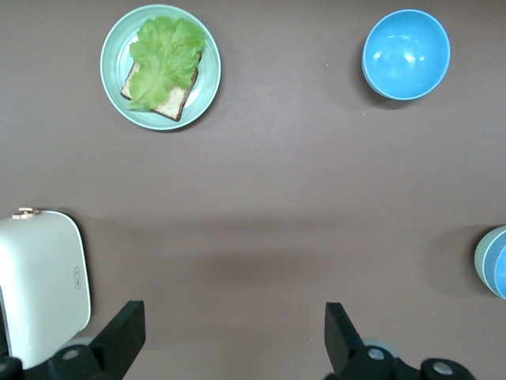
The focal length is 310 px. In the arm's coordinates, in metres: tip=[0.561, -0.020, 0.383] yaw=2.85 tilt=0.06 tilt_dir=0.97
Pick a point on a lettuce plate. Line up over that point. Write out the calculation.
Lettuce plate: at (160, 67)
Going straight down, the gripper lands at: (253, 196)
Offset right in the picture ≈ -0.144 m
Offset up in the picture ≈ 0.216 m
Picture right, in the arm's axes = (cos(yaw), sin(yaw)) = (cos(2.85), sin(2.85)) = (-0.958, 0.287)
Picture up, in the arm's axes = (-sin(yaw), cos(yaw)) = (-0.287, -0.958)
Move = offset right * picture right + offset up * picture up = -0.144 * (-0.958, 0.287) + 0.216 * (-0.287, -0.958) = (0.076, -0.248) m
New position = tip + move = (0.561, -0.020) + (0.076, -0.248) = (0.637, -0.268) m
Distance to move = sqrt(0.076^2 + (-0.248)^2) = 0.259 m
Lined up before moving (within 0.02 m)? 0.259 >= 0.02, so no
